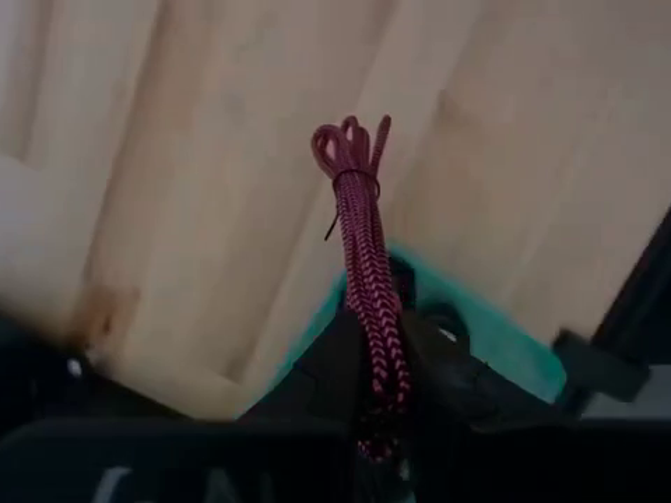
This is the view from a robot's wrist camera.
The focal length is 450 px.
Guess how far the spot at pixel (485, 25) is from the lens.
approximately 26.7 centimetres
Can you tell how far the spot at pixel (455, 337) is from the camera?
approximately 30.6 centimetres
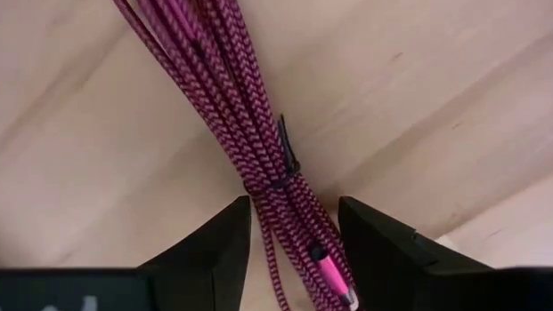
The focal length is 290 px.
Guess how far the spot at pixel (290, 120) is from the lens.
approximately 10.8 centimetres
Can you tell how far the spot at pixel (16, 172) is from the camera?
approximately 11.4 centimetres
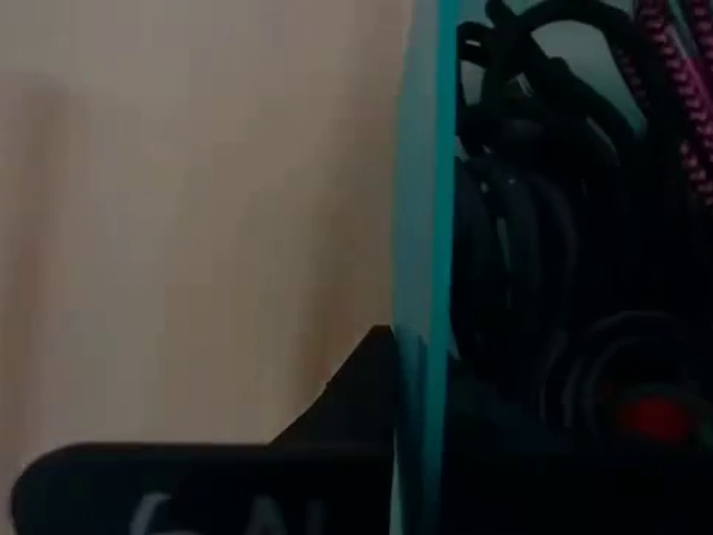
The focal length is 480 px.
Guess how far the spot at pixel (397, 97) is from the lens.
approximately 12.5 centimetres
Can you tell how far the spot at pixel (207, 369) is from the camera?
approximately 13.1 centimetres
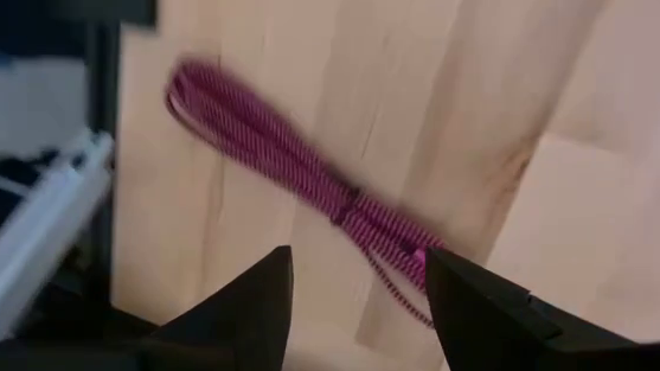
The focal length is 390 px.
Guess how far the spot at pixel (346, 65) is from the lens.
approximately 16.7 centimetres
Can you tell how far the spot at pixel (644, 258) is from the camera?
approximately 15.8 centimetres
